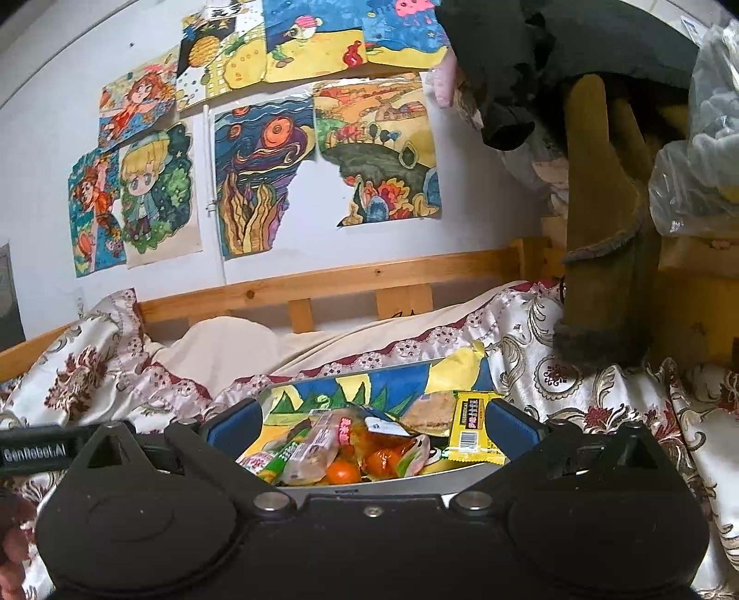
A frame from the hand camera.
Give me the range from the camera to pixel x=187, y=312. 72.1 centimeters
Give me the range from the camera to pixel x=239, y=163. 70.1 centimeters
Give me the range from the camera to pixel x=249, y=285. 70.8 centimeters
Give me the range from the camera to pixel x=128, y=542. 3.5 centimeters
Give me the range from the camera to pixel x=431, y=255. 75.3 centimeters
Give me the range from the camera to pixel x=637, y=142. 27.0 centimeters
